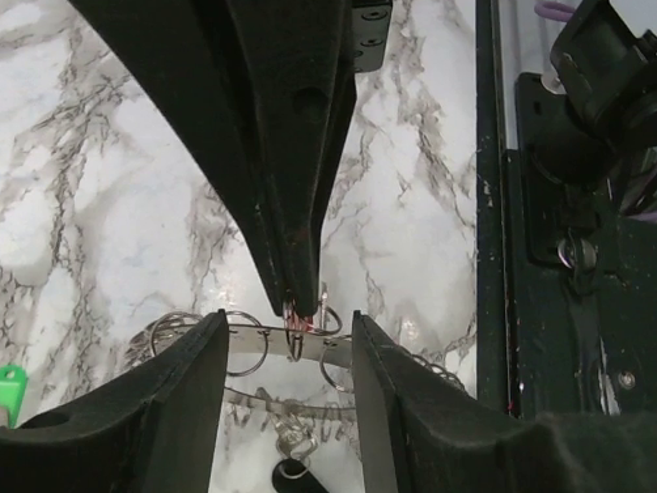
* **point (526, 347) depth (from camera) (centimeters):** 36
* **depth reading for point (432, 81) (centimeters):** 48
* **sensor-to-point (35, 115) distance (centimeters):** 41
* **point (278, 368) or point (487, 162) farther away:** point (487, 162)
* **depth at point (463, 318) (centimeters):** 37
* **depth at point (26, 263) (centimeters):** 35
